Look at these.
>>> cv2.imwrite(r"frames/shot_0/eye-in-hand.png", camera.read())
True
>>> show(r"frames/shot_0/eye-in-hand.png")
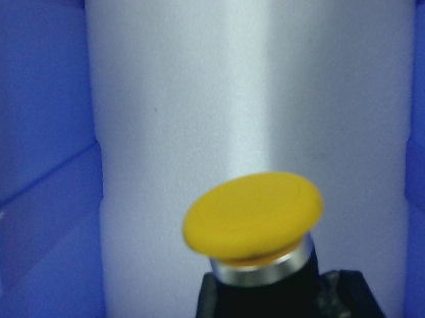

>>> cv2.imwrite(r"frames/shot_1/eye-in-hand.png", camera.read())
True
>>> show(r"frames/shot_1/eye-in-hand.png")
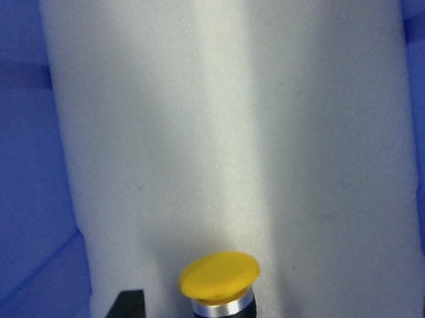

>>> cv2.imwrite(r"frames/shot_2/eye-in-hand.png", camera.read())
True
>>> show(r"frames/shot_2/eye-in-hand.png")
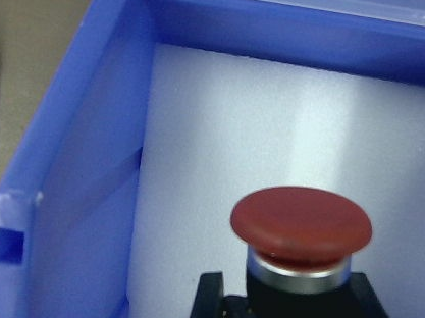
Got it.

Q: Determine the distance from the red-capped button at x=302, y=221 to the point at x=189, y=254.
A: About 121 mm.
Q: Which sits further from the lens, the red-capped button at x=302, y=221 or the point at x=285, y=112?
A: The point at x=285, y=112.
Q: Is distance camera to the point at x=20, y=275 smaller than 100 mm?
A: No.
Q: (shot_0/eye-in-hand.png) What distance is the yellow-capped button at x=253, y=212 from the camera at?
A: The yellow-capped button at x=253, y=212 sits about 134 mm away.
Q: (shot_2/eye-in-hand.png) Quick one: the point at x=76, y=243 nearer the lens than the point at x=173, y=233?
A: Yes.
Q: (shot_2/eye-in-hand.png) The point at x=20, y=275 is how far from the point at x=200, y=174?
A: About 112 mm apart.
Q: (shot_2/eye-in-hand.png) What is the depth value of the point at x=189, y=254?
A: Somewhere near 246 mm.
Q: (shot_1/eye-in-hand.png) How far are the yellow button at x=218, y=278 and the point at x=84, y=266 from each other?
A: That's roughly 67 mm.
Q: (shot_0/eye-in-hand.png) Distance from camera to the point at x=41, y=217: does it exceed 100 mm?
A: Yes.
